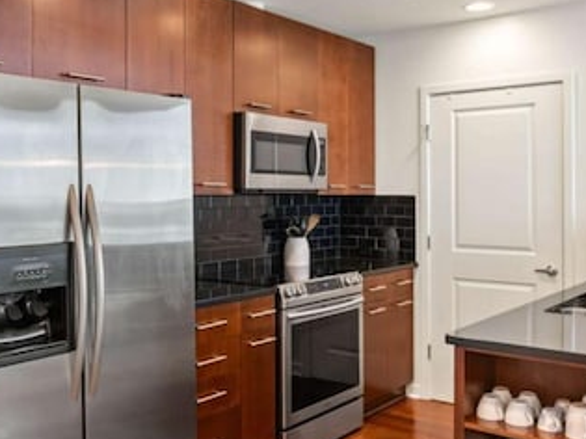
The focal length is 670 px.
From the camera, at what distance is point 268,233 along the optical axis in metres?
4.16

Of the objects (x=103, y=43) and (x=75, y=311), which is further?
(x=103, y=43)

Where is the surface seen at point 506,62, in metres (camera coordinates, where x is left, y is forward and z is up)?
(-1.30, 4.01, 0.95)

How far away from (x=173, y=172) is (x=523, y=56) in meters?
2.42

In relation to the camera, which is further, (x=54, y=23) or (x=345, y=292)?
(x=345, y=292)

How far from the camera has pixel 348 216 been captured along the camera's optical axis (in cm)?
479

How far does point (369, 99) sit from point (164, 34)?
188 centimetres

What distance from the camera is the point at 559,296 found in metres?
3.00

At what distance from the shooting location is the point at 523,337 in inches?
84.9

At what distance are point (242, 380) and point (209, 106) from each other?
4.29 ft

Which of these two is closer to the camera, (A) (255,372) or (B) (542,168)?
(A) (255,372)

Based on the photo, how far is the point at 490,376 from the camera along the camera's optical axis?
240cm

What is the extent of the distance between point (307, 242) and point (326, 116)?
2.62 feet

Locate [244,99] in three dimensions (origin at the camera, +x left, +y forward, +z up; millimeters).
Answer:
(251, 3476, 627)

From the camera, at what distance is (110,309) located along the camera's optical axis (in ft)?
7.79

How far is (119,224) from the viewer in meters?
2.40

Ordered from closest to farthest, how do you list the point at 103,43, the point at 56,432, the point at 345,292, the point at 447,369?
the point at 56,432, the point at 103,43, the point at 345,292, the point at 447,369

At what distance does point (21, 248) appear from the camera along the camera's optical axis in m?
2.11

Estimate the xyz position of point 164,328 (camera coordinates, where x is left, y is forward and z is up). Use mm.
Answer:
(488, 2579, -412)

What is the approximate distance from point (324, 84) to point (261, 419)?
201 centimetres

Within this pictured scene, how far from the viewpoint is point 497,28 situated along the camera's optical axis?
404cm

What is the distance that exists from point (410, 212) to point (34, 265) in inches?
111

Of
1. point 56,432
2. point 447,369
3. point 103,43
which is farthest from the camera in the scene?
point 447,369
